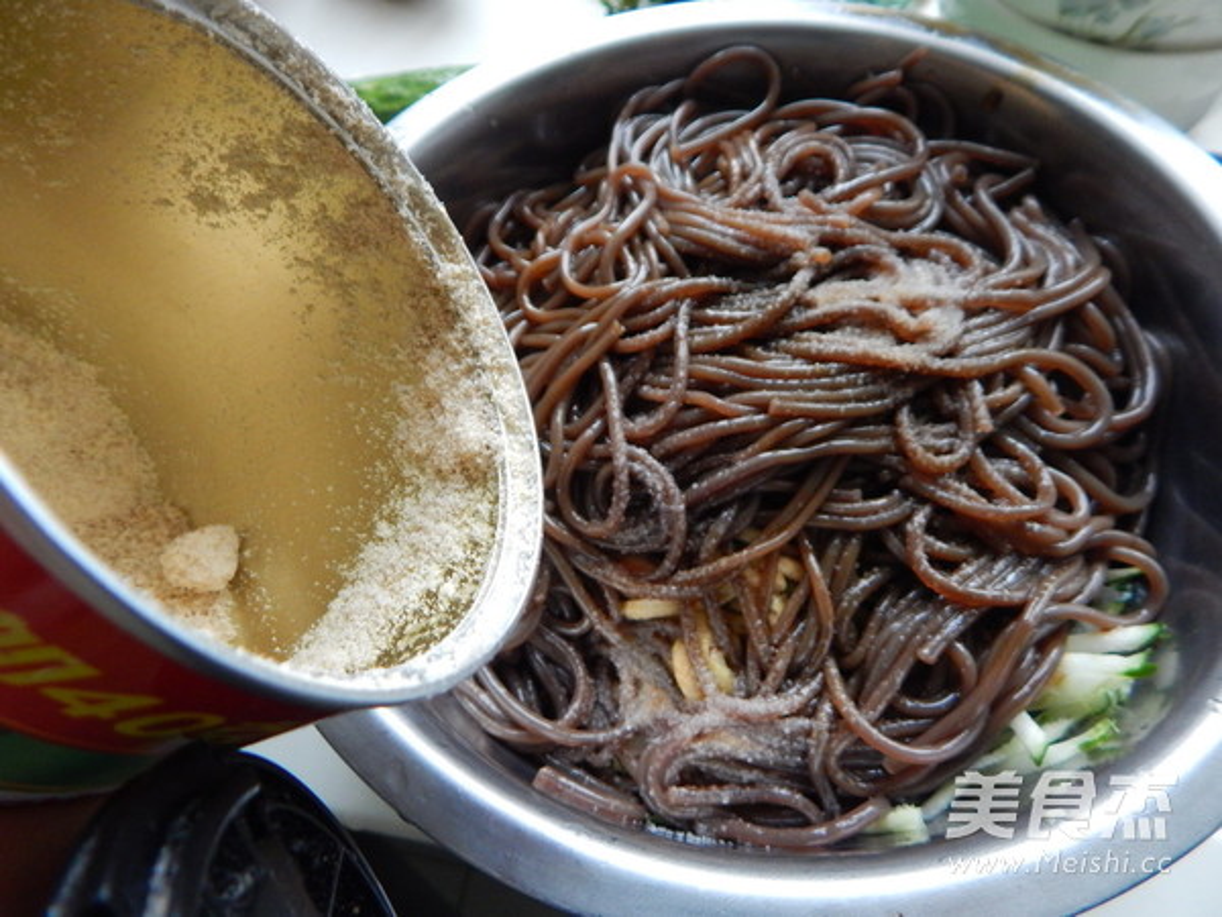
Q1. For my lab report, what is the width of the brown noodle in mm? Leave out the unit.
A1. 185

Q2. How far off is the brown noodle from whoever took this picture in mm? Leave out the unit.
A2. 333

